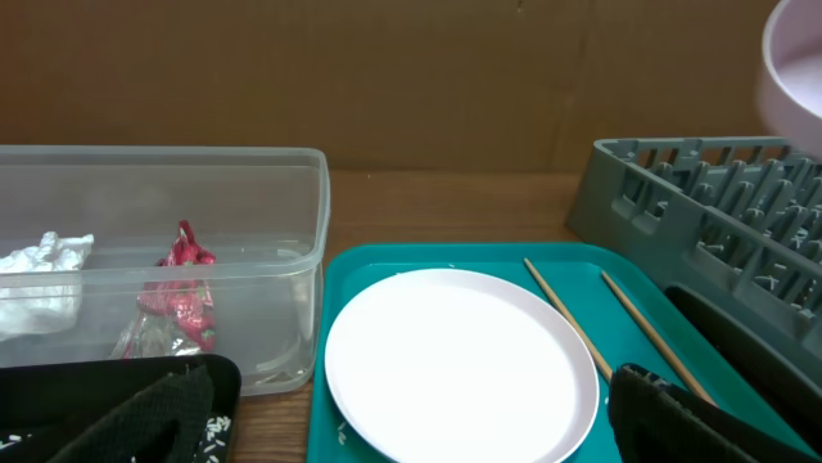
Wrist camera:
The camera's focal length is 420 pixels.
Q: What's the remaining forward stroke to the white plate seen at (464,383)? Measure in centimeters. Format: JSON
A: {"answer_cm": 14.3}
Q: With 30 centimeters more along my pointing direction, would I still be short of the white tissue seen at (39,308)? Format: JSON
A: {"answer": false}
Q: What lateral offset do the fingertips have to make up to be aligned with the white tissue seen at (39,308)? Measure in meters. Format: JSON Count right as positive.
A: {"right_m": -0.195}
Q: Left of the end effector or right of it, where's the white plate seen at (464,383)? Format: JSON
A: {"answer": "right"}
